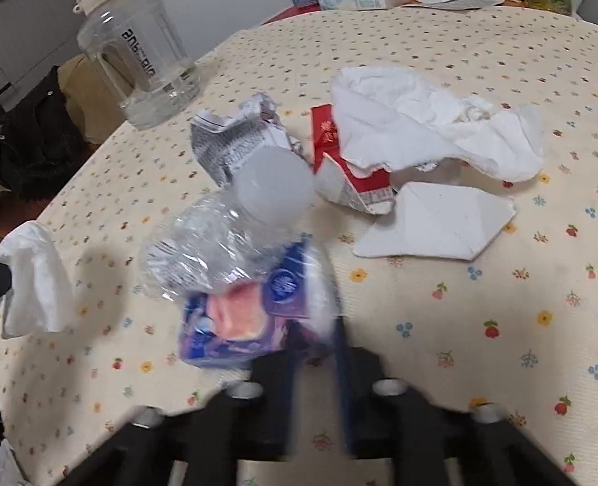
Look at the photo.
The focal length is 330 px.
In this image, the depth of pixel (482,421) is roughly 6 cm.
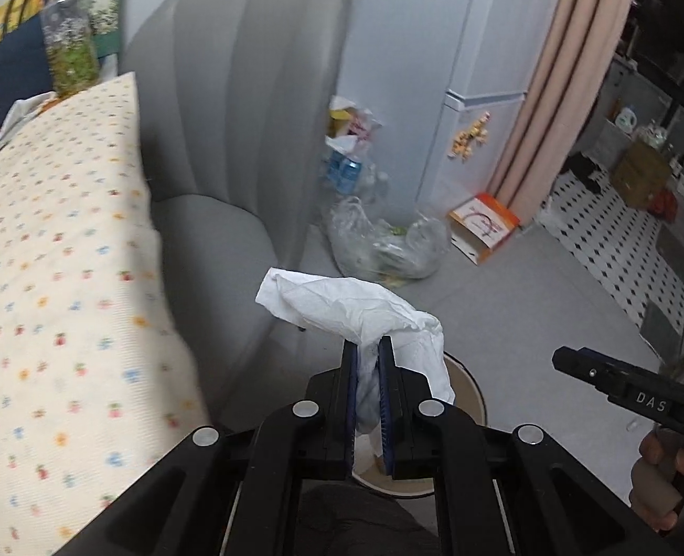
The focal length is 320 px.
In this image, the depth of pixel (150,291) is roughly 17 cm.
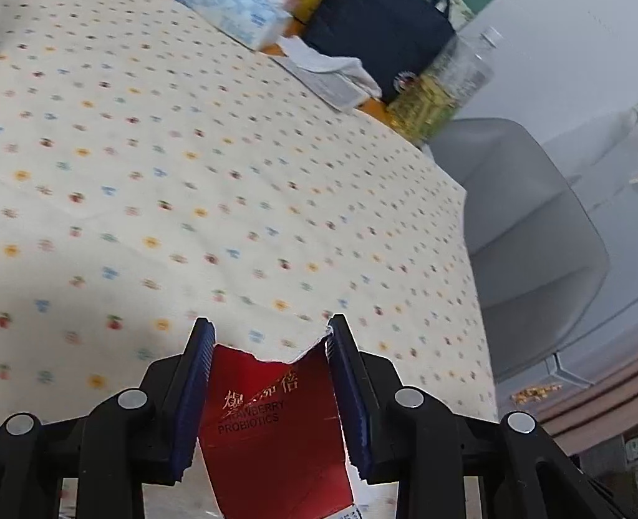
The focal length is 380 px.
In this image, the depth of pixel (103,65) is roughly 25 cm.
